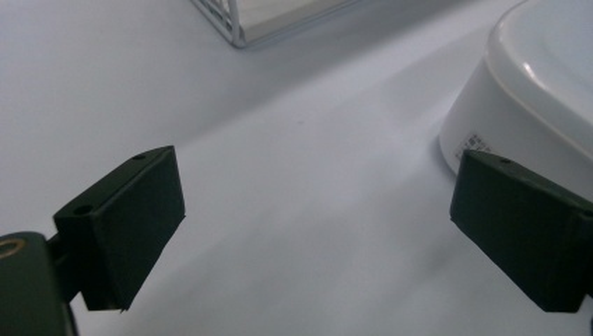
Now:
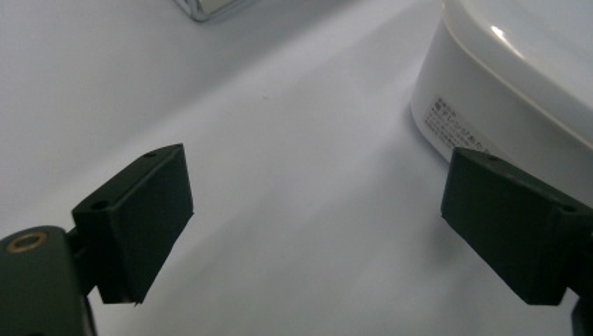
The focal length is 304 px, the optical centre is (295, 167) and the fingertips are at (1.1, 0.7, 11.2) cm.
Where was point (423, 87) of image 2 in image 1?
[454, 120]
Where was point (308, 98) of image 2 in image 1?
[341, 125]
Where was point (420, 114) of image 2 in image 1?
[450, 148]
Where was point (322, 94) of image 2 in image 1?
[354, 123]
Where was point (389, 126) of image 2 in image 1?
[416, 157]
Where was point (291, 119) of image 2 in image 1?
[324, 144]
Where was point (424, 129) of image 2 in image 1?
[452, 162]
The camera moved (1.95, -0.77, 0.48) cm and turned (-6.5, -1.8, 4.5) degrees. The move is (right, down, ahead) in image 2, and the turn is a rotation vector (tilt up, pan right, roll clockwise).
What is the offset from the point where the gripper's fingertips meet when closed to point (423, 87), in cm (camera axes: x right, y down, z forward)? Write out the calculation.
Match in image 1: (454, 120)
Lens distortion: small
Corrected for the turn = (454, 120) rotated by (6.5, 1.8, -4.5) degrees = (465, 69)
Parallax in x = 465 - 423 = 42 px
Pixels from centre = 465 - 295 = 170 px
Depth = (focal length * move right - pixels from centre * move ahead) / parallax = (304 * 1.95 - 170 * 0.48) / 42 = (592.8 - 81.6) / 42 = 511.2 / 42 = 12.2 cm
Right of the camera = (x - centre x) * depth / focal length = (423 - 295) * 12.2 / 304 = 5.1 cm
Down from the camera = (y - centre y) * depth / focal length = (87 - 167) * 12.2 / 304 = -3.2 cm
Offset = (right, down, depth) - fingertips = (5.1, -3.2, 12.2) - (1.1, 0.7, 11.2) = (4.0, -3.9, 1.0) cm
Between the fingers? no
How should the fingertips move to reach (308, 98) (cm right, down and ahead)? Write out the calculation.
Match in image 1: (341, 125)
Lens distortion: small
Corrected for the turn = (341, 125) rotated by (6.5, 1.8, -4.5) degrees = (347, 85)
Parallax in x = 347 - 308 = 39 px
Pixels from centre = 347 - 295 = 52 px
Depth = (focal length * move right - pixels from centre * move ahead) / parallax = (304 * 1.95 - 52 * 0.48) / 39 = (592.8 - 24.96) / 39 = 567.84 / 39 = 14.6 cm
Right of the camera = (x - centre x) * depth / focal length = (308 - 295) * 14.6 / 304 = 0.6 cm
Down from the camera = (y - centre y) * depth / focal length = (98 - 167) * 14.6 / 304 = -3.3 cm
Offset = (right, down, depth) - fingertips = (0.6, -3.3, 14.6) - (1.1, 0.7, 11.2) = (-0.5, -4.0, 3.4) cm
Between the fingers? no
